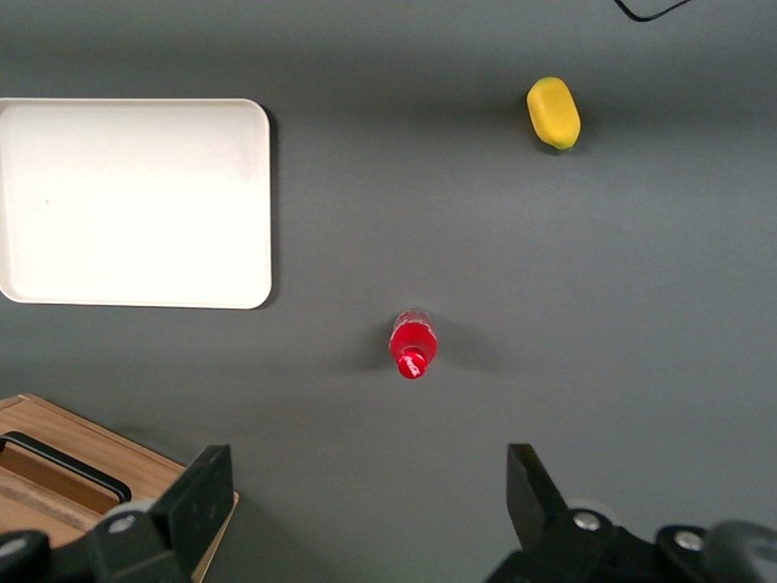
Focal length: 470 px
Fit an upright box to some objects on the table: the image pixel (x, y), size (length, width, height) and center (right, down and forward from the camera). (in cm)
1. red bottle: [413, 340], [4.8, 3.6, 19.1], [2.8, 5.1, 53.2] cm

